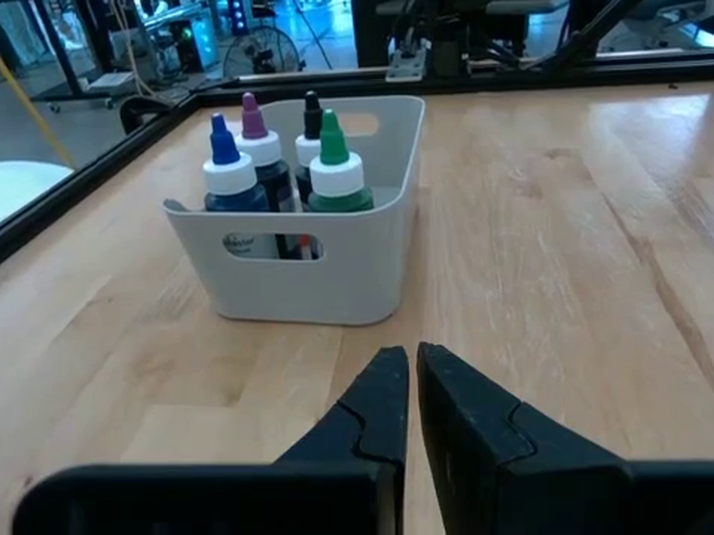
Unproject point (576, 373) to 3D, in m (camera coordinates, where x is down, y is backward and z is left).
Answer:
(0.054, -0.244, -0.112)

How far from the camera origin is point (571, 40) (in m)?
0.634

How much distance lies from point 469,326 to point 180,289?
202mm

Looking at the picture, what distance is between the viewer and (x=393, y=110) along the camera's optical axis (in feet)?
1.259

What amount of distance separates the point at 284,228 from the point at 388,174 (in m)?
0.194

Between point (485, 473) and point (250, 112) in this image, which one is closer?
point (485, 473)

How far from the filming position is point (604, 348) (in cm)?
25.6

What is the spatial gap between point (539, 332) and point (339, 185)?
0.457 feet

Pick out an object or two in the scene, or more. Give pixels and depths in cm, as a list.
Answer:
- grey tray (374, 223): 24.0 cm

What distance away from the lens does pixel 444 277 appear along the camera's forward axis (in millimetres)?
323

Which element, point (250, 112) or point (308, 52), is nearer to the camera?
point (250, 112)

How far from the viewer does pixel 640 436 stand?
0.211 meters

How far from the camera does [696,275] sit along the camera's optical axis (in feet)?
0.971

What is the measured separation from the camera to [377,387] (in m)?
0.081

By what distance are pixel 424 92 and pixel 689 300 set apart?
1.565ft

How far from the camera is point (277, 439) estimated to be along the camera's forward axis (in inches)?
9.10

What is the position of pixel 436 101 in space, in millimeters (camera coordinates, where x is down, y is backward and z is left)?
(-221, -641, -106)

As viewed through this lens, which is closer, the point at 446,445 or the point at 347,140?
the point at 446,445
